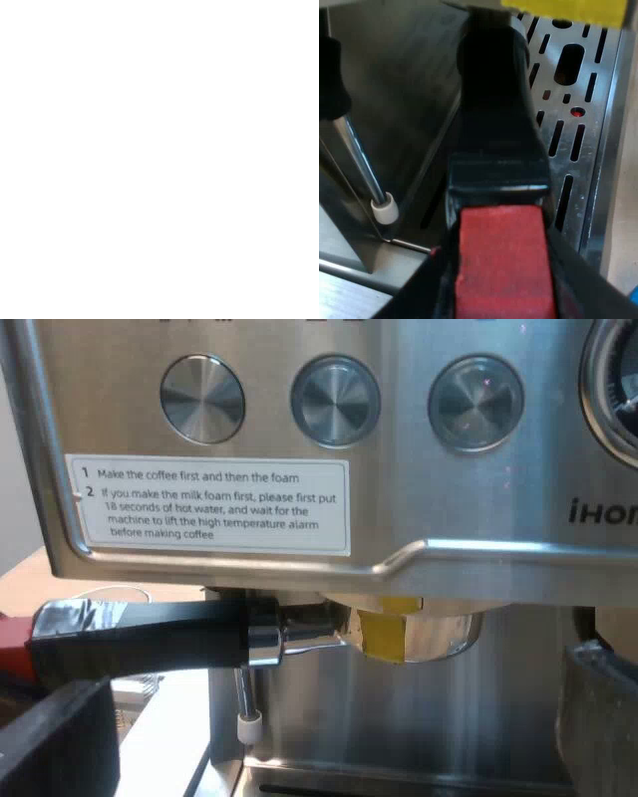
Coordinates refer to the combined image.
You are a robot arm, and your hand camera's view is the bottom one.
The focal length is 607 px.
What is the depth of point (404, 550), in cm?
15.2
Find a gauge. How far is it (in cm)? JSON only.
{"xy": [620, 379], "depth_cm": 12.7}
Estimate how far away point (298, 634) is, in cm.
22.9
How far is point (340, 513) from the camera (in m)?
0.150
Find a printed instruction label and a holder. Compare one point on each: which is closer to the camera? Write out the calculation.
Printed instruction label: at (209, 506), depth ≈ 15.4 cm
Holder: at (429, 627), depth ≈ 20.7 cm
Comparison: 15.4 < 20.7
Closer to the camera: printed instruction label
